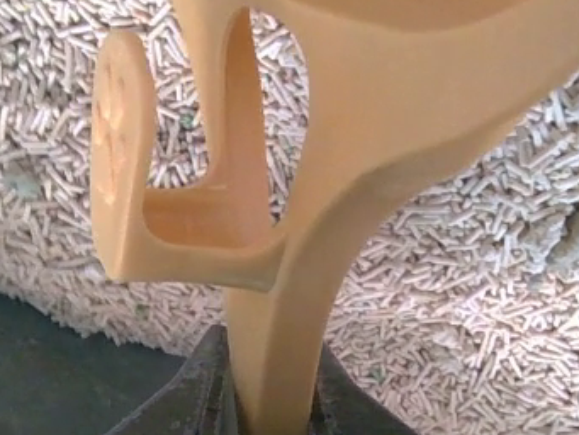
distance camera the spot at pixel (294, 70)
~0.137 metres.
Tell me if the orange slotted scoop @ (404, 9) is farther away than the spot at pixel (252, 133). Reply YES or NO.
NO.
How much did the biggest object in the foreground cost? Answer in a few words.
Can't tell from the photo.
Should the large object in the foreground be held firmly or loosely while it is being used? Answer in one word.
Firmly
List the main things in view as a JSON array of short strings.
["orange plastic scoop-like tool", "pale rod-shaped pellets", "dark gripper fingers", "dark green surface"]
